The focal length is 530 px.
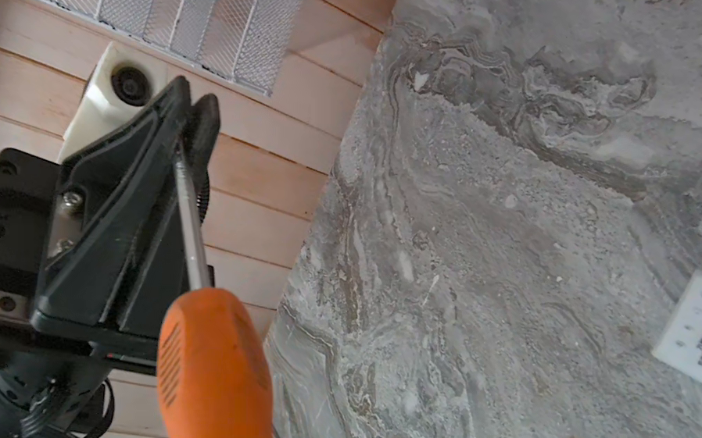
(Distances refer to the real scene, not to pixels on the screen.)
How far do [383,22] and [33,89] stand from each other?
0.435m

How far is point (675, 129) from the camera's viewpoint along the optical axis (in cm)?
35.2

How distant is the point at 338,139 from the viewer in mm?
721

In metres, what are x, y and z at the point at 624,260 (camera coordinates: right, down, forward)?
(0.158, 0.024, 0.353)

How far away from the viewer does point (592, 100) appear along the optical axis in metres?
0.398

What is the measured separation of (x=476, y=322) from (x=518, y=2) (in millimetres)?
252

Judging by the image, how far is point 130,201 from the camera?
0.149 meters

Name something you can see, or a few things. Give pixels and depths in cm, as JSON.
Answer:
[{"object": "screwdriver", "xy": [225, 405], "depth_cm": 8.7}]

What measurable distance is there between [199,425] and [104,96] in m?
0.182

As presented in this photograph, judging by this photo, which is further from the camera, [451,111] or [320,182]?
[320,182]

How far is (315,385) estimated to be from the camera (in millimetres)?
565

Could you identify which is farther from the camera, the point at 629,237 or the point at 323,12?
the point at 323,12

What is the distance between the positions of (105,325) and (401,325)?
34.8 cm

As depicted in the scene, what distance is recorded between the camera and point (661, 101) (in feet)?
1.187

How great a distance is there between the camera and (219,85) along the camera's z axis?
61.7 centimetres

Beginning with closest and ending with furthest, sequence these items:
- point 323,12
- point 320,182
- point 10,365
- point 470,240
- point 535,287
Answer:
point 10,365 → point 535,287 → point 470,240 → point 323,12 → point 320,182

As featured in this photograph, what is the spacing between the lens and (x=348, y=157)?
625 millimetres

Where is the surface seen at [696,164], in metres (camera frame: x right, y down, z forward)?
(0.188, -0.028, 0.339)
